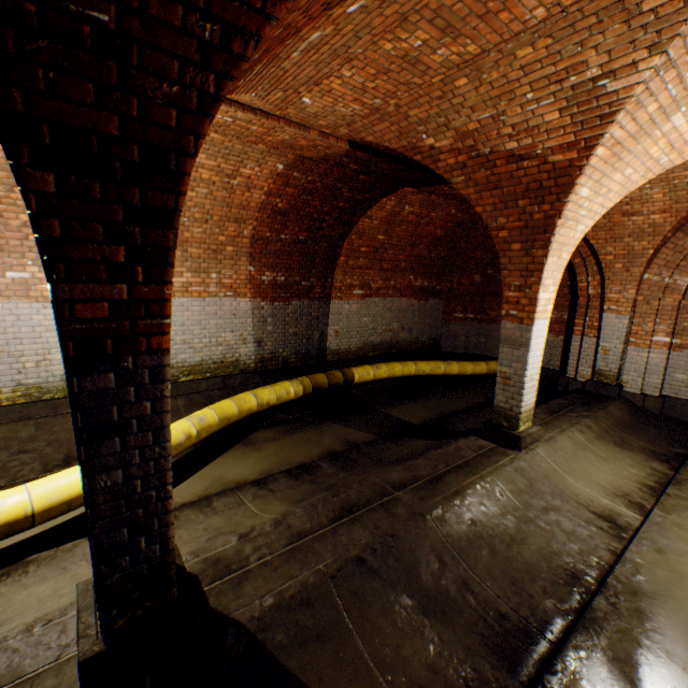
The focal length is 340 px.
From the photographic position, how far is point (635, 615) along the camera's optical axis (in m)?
3.02

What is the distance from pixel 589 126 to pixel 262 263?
5761 millimetres

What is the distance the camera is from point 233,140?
5152mm

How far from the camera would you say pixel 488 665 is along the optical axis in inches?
96.3

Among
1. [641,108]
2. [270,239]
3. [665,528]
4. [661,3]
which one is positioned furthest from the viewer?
[270,239]

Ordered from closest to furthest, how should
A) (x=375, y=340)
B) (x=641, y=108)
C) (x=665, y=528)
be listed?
(x=641, y=108)
(x=665, y=528)
(x=375, y=340)

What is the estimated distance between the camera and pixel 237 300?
7.21m

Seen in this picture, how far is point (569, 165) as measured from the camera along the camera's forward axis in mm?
3740

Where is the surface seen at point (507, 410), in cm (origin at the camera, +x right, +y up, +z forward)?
(244, -98, 512)

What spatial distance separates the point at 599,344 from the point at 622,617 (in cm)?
647

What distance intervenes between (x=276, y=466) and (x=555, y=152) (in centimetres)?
534

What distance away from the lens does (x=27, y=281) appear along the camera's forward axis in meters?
5.18

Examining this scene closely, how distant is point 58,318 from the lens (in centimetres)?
161

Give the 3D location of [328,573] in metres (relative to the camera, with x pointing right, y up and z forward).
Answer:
(-0.13, -1.85, 2.77)

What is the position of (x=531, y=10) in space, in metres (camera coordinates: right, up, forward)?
(1.42, 2.52, 2.60)

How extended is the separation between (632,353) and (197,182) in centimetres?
950

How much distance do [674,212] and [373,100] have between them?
6131 millimetres

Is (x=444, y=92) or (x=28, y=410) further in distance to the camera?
(x=28, y=410)

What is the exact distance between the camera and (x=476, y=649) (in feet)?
8.36

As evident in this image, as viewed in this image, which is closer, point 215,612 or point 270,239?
point 215,612

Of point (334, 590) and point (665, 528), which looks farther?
point (665, 528)

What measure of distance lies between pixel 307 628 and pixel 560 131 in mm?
5012

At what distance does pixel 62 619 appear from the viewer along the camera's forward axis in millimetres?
2312
